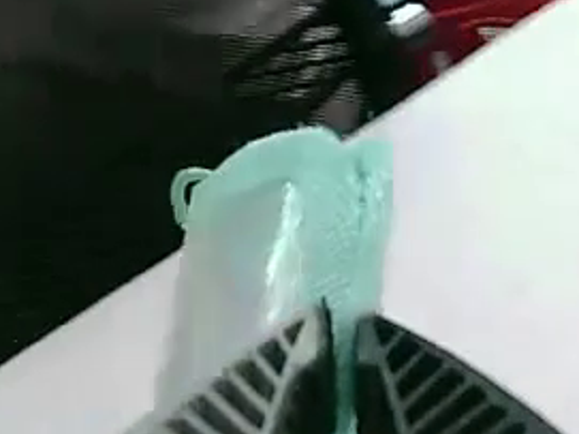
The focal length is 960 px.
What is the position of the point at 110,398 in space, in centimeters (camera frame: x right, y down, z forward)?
(-7.5, 7.6, 43.1)

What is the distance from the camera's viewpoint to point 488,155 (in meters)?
0.416

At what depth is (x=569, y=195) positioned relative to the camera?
0.372 m

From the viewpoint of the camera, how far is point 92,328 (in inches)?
18.79

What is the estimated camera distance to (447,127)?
0.447m

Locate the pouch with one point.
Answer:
[274, 246]

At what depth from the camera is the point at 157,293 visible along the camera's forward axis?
468 millimetres

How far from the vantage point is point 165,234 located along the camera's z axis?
780mm

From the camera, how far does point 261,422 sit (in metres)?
0.110

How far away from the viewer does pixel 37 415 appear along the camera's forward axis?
1.475 ft

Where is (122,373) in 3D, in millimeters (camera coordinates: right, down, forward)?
(-71, 67, 438)

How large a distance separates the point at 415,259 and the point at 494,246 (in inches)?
1.36
